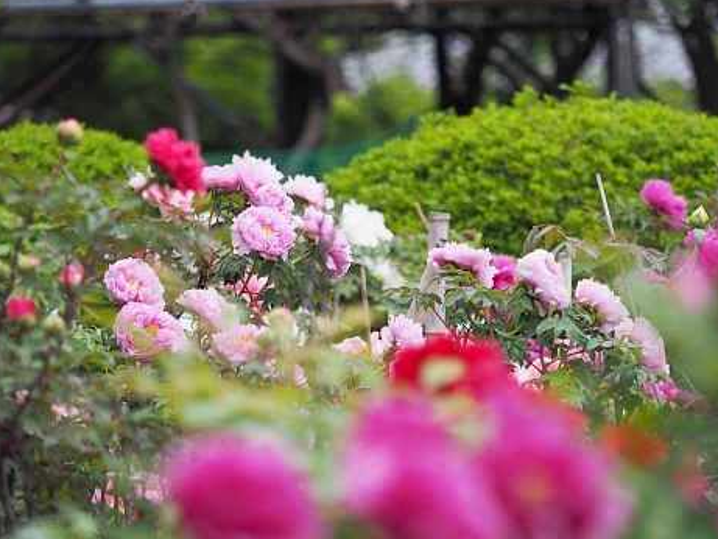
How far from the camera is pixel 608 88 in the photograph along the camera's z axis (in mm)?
21287

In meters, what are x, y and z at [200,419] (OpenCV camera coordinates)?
(-0.15, 0.14, 2.71)

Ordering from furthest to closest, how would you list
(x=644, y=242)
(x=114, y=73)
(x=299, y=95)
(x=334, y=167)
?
1. (x=114, y=73)
2. (x=299, y=95)
3. (x=334, y=167)
4. (x=644, y=242)

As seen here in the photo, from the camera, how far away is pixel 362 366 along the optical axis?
5042 mm

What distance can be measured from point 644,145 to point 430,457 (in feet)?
27.4

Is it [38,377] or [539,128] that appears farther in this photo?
[539,128]

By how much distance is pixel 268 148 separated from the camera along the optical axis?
89.4ft

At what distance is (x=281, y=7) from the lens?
20.0 m

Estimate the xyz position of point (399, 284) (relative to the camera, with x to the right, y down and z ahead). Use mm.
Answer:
(104, 38, 7344)

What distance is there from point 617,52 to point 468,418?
17246 mm

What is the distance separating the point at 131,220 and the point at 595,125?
5371mm

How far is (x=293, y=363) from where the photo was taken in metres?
4.10

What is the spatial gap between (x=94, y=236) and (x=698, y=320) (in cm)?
234

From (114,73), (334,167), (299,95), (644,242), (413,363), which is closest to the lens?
(413,363)

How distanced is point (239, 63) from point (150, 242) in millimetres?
28397

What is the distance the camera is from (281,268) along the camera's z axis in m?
5.73

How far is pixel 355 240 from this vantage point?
6712 mm

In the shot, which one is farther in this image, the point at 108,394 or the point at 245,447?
the point at 108,394

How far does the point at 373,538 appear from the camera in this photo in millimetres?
2350

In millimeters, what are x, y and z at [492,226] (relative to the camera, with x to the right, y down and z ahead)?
(480, -154, 10207)

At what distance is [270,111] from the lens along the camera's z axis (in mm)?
34142

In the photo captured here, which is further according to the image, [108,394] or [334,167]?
[334,167]

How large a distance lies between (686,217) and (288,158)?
6897mm
